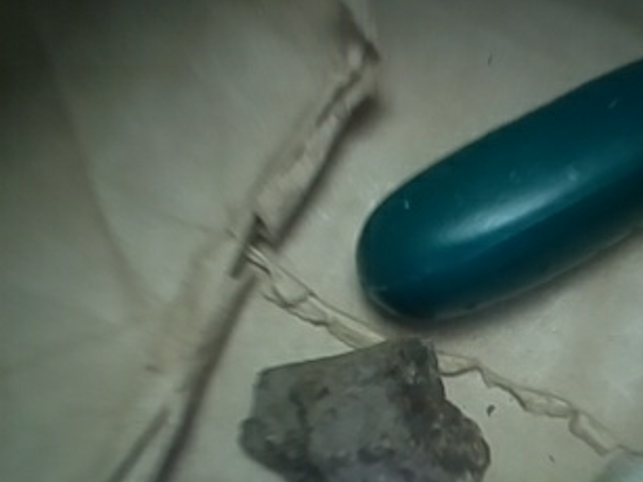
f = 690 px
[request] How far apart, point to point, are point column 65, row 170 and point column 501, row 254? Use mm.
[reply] 77 millimetres
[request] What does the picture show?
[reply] A smooth teal object with a rounded end and a rough grey rock-like lump lie on a pale, creased surface with a wrinkled strip running across it.
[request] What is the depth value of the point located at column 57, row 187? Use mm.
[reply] 128 millimetres
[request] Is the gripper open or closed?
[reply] Can't tell; no gripper is clearly visible.
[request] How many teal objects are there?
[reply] Just one.
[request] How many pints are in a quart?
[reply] Two pints.
